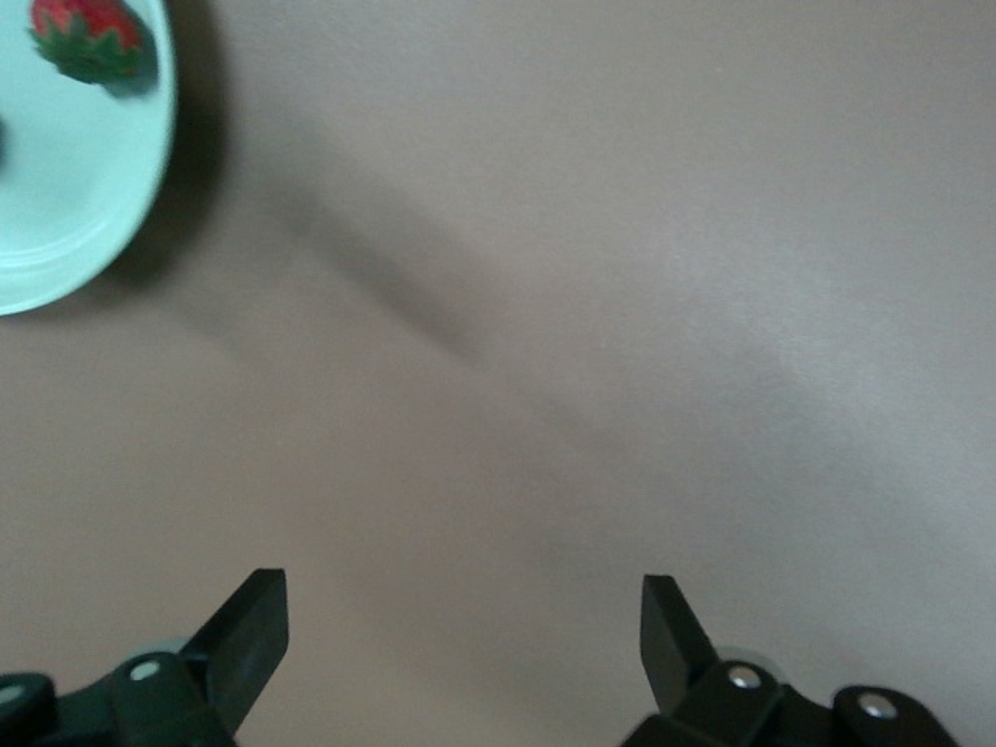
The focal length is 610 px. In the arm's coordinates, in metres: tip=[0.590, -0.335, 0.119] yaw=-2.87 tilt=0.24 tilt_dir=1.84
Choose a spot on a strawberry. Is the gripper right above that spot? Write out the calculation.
Strawberry: at (91, 38)
Where the gripper would land: (480, 428)
Error right in the picture ≈ -0.127 m
Error up in the picture ≈ 0.159 m
Picture right, in the arm's axes = (cos(yaw), sin(yaw)) = (cos(-2.87), sin(-2.87)) = (-0.963, -0.268)
Picture up, in the arm's axes = (-sin(yaw), cos(yaw)) = (0.268, -0.963)
Move = error right × picture right + error up × picture up = -0.127 × (-0.963, -0.268) + 0.159 × (0.268, -0.963) = (0.165, -0.119) m
New position = tip + move = (0.590, -0.335) + (0.165, -0.119) = (0.755, -0.454) m
Distance to move = √(0.165² + (-0.119)²) = 0.203 m
Lined up (within 0.02 m)? 0.203 ≥ 0.02, so no
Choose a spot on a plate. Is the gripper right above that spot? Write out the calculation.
Plate: at (84, 148)
Where the gripper would land: (480, 428)
Error right in the picture ≈ -0.154 m
Error up in the picture ≈ 0.126 m
Picture right, in the arm's axes = (cos(yaw), sin(yaw)) = (cos(-2.87), sin(-2.87)) = (-0.963, -0.268)
Picture up, in the arm's axes = (-sin(yaw), cos(yaw)) = (0.268, -0.963)
Move = error right × picture right + error up × picture up = -0.154 × (-0.963, -0.268) + 0.126 × (0.268, -0.963) = (0.182, -0.080) m
New position = tip + move = (0.590, -0.335) + (0.182, -0.080) = (0.772, -0.415) m
Distance to move = √(0.182² + (-0.080)²) = 0.199 m
Lined up (within 0.02 m)? 0.199 ≥ 0.02, so no
